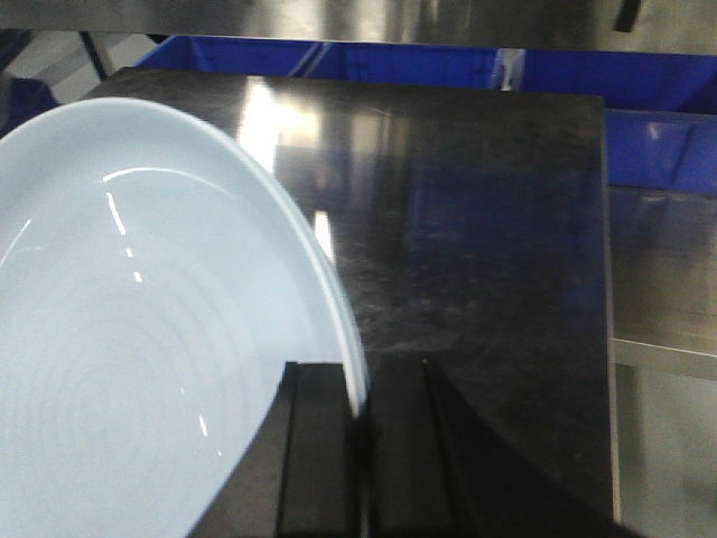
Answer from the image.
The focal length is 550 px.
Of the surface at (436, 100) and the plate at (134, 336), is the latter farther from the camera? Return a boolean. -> false
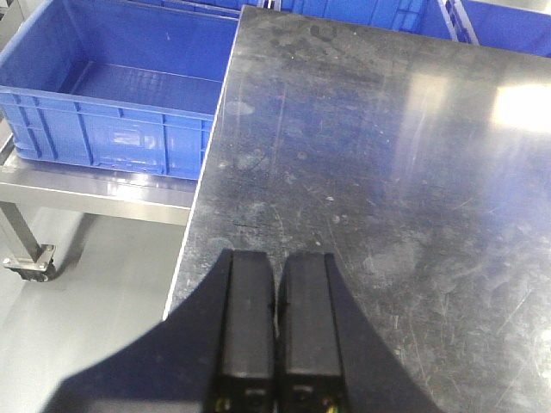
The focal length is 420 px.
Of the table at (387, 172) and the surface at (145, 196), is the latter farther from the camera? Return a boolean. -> true
